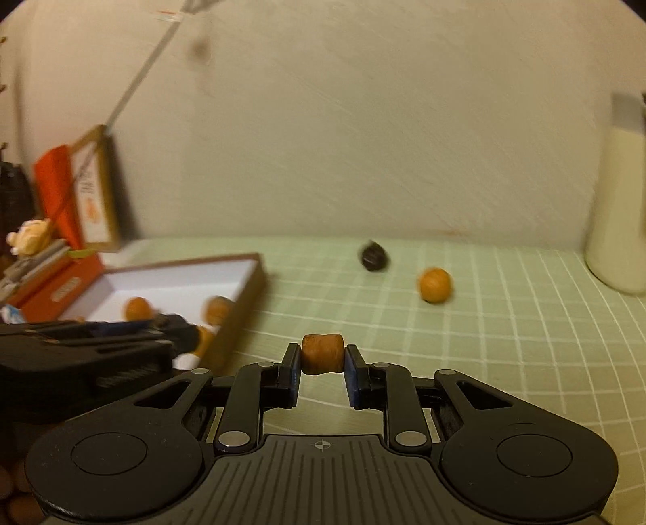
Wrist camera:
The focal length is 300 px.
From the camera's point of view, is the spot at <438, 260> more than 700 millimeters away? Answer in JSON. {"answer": false}
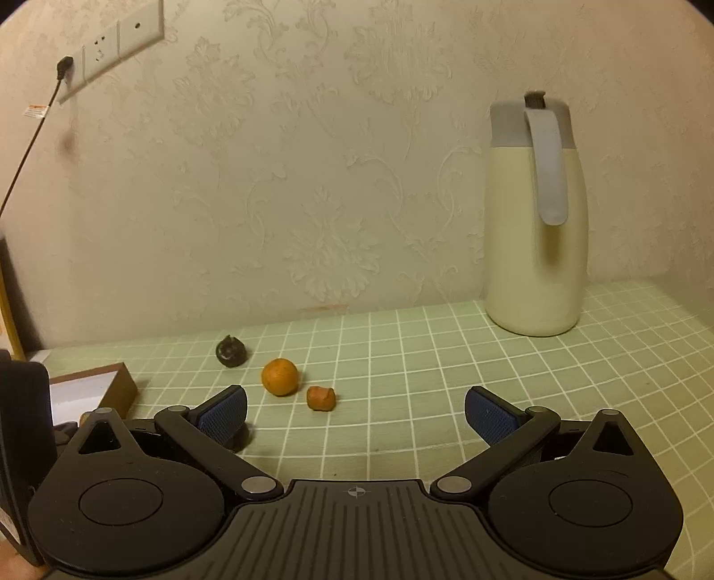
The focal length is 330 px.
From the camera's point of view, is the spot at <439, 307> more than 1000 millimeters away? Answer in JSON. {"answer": false}
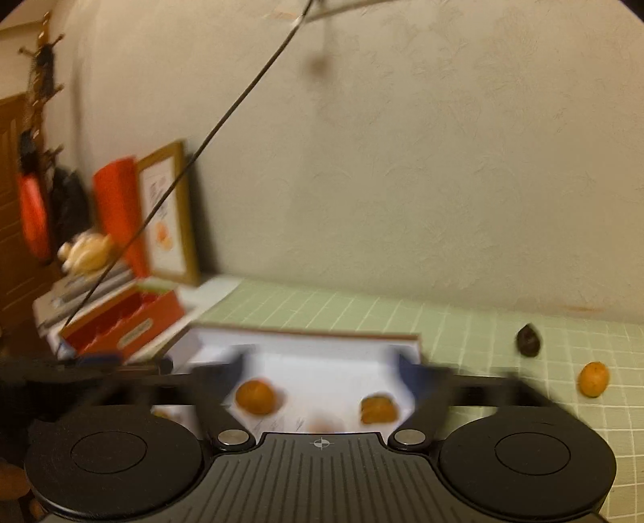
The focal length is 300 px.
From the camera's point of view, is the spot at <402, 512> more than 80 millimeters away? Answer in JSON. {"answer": false}
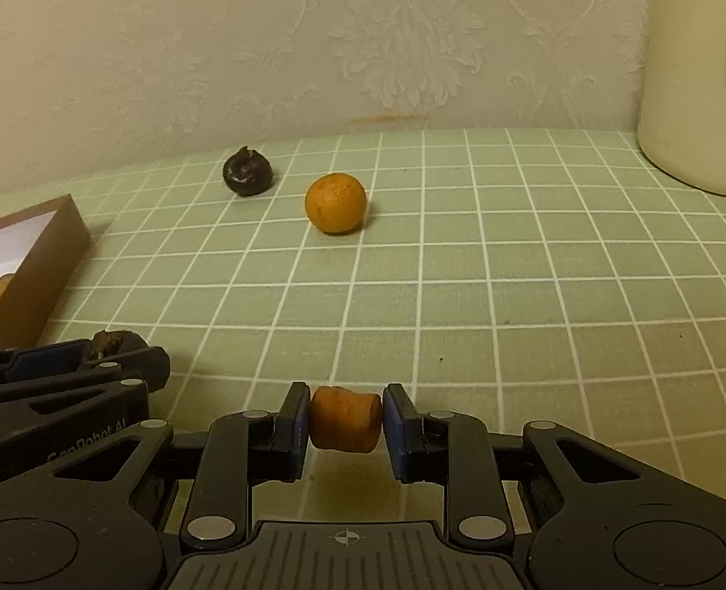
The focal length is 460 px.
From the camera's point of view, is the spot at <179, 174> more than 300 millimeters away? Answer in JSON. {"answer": true}
